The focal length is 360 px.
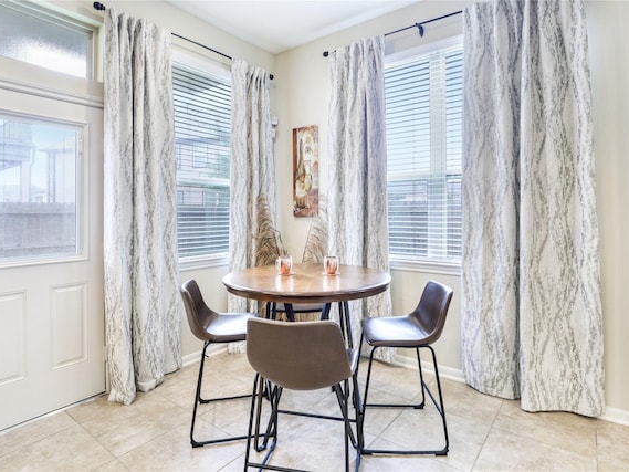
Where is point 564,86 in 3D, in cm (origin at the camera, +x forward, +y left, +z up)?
(223, -151, 90)

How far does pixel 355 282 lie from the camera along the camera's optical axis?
1945 millimetres

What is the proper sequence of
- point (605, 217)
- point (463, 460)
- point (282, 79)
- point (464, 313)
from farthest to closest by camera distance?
point (282, 79) > point (464, 313) > point (605, 217) > point (463, 460)

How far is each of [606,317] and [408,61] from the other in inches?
89.0

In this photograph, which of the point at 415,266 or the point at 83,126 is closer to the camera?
the point at 83,126

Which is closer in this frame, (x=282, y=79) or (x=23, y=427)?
(x=23, y=427)

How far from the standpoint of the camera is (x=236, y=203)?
324cm

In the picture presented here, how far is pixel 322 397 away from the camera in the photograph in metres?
2.47

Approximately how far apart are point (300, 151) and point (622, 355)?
2.85m

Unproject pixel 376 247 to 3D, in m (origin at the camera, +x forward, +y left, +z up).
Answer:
(2.95, -0.50, -0.09)

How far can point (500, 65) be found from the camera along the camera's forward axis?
2.40m

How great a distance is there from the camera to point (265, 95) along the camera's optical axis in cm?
347

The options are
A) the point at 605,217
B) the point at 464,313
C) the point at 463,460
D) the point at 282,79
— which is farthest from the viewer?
the point at 282,79

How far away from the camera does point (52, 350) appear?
2236 millimetres

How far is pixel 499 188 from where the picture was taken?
244 centimetres

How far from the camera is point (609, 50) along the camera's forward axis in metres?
2.18

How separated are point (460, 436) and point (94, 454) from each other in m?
1.96

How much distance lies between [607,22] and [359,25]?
5.69 ft

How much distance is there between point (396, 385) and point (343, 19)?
2999 millimetres

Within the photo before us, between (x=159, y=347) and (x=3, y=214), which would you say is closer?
(x=3, y=214)

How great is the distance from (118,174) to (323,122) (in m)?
1.85

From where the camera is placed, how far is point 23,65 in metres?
2.06

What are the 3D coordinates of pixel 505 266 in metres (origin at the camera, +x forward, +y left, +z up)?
(2.41, -1.25, -0.20)
